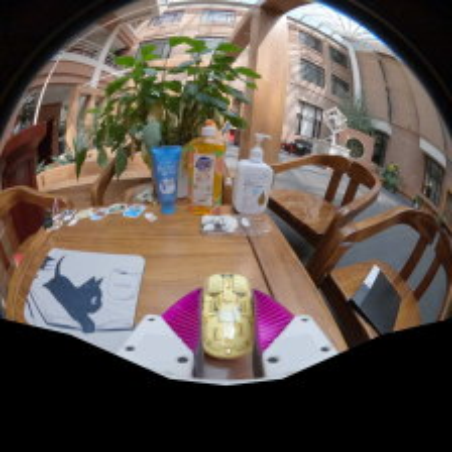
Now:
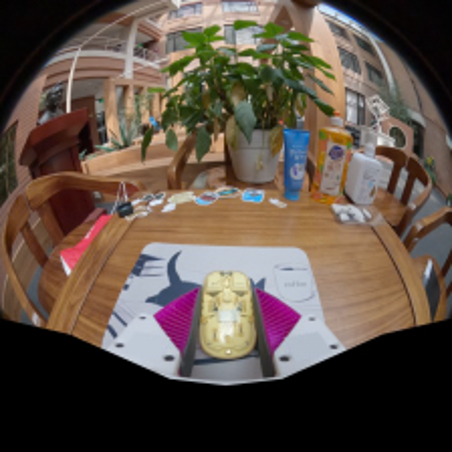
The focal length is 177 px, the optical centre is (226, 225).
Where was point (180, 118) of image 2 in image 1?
[108, 137]
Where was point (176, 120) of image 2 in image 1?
[104, 139]
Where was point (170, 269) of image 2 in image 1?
[57, 266]
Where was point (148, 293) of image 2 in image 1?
[44, 281]
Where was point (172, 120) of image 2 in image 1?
[102, 139]
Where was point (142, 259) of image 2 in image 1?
[46, 259]
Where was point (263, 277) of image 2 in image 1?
[101, 277]
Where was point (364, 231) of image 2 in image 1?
[231, 241]
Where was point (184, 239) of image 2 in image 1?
[71, 246]
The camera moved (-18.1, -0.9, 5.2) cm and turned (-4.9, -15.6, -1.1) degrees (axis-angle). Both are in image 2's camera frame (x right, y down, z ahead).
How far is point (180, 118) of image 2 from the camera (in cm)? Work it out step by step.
Same point in image 1: (108, 137)
Lens distortion: too large to triangulate
Depth ≈ 72.8 cm
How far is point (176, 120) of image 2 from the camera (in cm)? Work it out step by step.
Same point in image 1: (104, 139)
Lens distortion: too large to triangulate
Depth ≈ 75.4 cm
